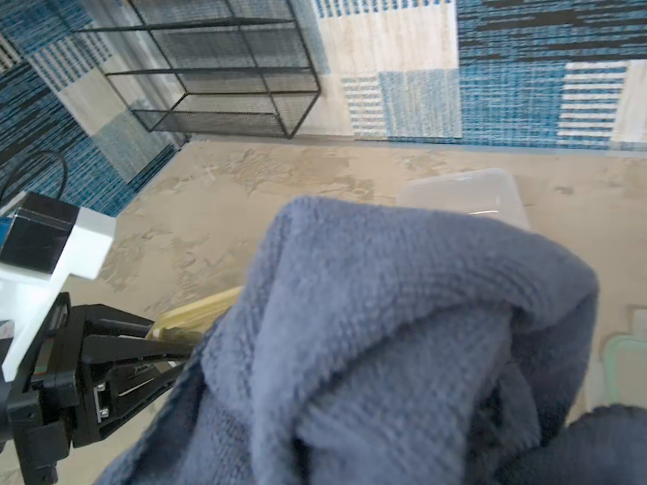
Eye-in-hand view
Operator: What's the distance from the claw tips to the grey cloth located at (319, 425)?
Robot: 4.5 centimetres
